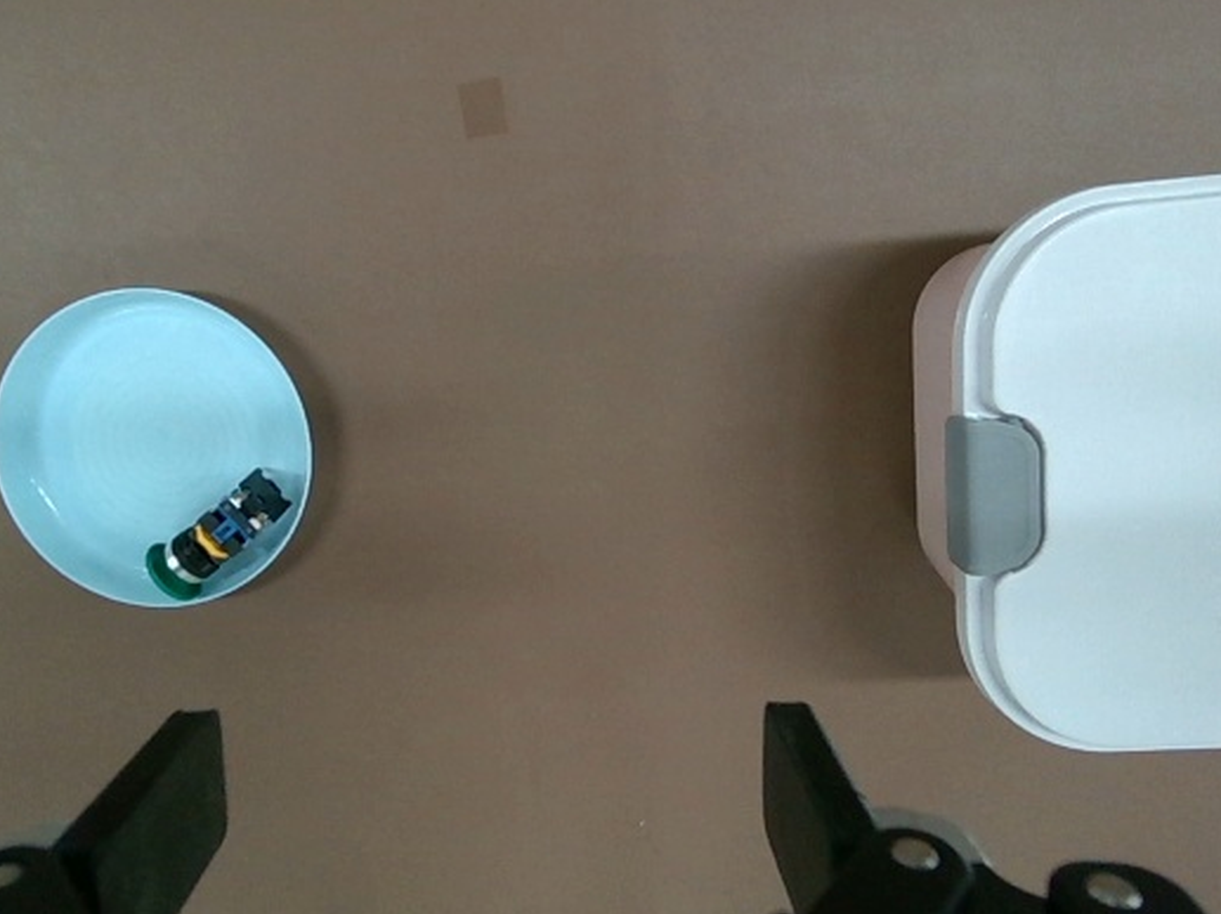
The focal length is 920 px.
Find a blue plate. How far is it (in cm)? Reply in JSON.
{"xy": [105, 428], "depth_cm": 53.9}
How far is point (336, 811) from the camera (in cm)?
56.8
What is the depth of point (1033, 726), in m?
0.380
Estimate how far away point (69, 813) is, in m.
0.579
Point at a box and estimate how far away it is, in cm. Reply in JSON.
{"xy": [1141, 461], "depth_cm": 35.8}
